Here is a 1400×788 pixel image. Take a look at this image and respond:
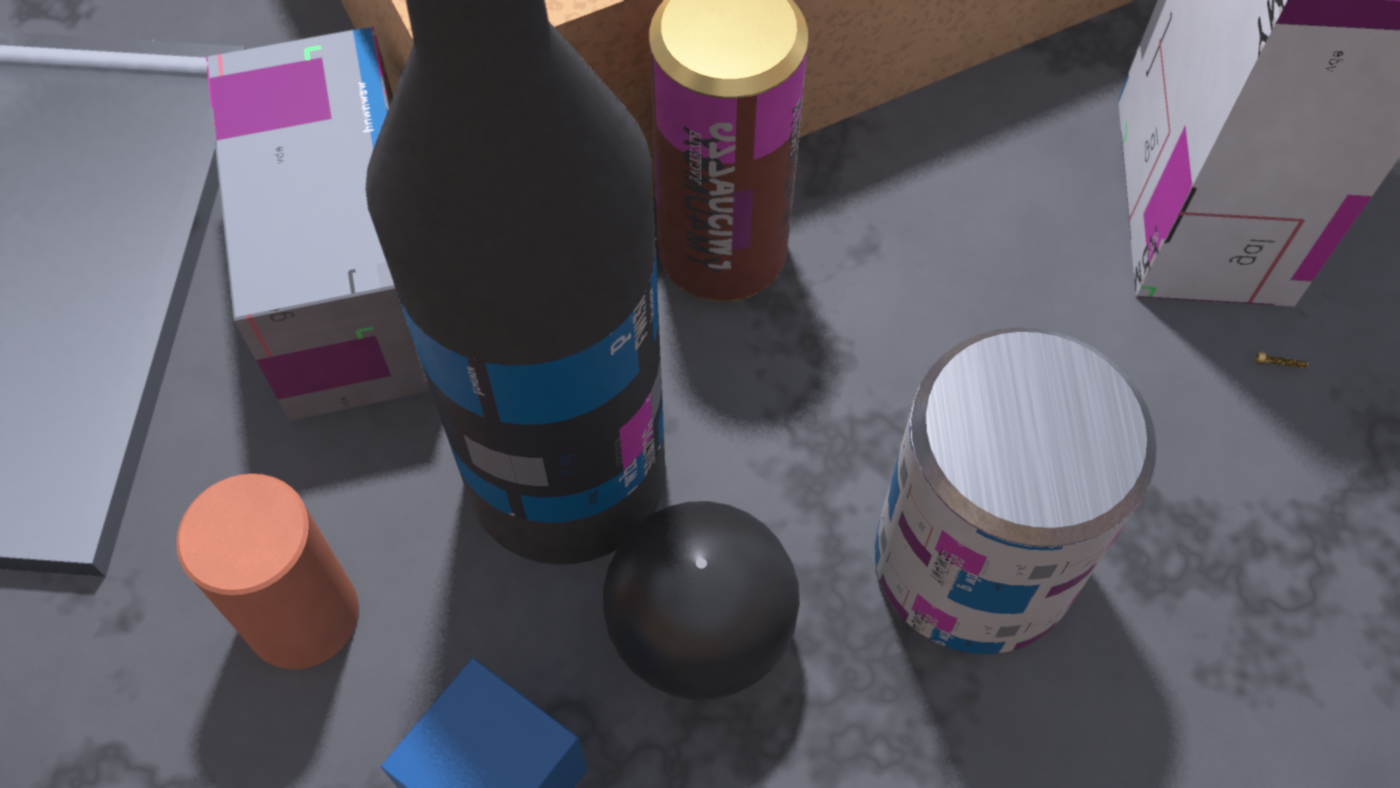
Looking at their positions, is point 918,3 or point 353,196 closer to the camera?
point 353,196

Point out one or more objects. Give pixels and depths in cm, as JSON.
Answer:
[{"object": "bolt", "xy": [1279, 360], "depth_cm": 56.2}, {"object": "ball", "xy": [701, 600], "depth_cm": 45.0}]

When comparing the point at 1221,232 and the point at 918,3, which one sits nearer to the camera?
the point at 1221,232

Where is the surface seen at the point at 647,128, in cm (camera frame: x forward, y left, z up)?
(56.2, 2.1, 10.5)

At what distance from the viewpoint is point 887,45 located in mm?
593

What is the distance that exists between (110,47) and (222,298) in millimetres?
137

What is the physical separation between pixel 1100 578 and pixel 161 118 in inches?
17.13

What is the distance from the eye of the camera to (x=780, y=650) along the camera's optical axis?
469mm

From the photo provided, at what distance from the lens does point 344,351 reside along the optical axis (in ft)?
1.70

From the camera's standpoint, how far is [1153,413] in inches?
21.84

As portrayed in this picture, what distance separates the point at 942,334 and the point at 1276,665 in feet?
0.57

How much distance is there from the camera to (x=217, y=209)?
600 mm

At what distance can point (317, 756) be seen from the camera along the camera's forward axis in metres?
0.49

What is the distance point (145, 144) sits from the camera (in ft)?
2.01

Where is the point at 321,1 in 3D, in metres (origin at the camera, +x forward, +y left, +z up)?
(0.655, 0.174, 0.180)

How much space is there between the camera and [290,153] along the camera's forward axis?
1.700 ft

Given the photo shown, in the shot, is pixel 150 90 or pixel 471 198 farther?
pixel 150 90

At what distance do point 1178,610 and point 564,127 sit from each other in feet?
1.00
